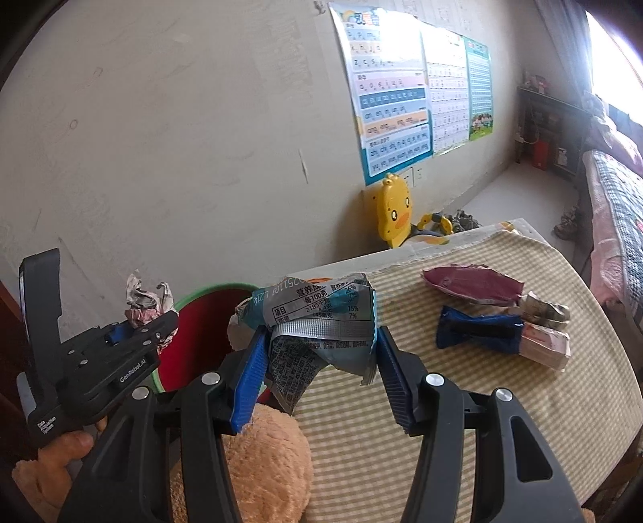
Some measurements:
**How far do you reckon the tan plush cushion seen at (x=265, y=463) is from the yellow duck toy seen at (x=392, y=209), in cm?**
Close to 71.3cm.

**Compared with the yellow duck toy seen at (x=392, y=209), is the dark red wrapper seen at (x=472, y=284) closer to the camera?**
yep

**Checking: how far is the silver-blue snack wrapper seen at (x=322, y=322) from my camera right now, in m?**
0.109m, roughly.

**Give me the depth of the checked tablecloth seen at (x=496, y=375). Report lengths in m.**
0.230m, roughly.

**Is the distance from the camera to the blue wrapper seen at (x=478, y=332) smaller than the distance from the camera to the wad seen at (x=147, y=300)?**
nope

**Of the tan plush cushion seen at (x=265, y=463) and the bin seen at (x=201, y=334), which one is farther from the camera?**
The bin is farther.

